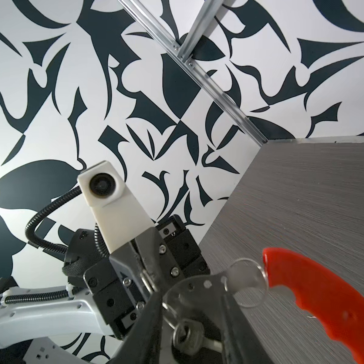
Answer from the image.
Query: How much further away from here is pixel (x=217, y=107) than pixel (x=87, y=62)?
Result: 4.7 inches
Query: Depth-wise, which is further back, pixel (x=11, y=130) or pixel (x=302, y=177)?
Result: Pixel (x=11, y=130)
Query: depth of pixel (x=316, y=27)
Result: 13.5 inches
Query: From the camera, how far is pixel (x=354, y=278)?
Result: 11.9 inches
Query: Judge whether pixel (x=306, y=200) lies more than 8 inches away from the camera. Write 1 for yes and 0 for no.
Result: 1
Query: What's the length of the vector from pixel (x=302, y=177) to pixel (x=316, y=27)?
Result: 11.6 inches
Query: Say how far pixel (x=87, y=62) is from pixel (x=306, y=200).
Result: 27.6 inches
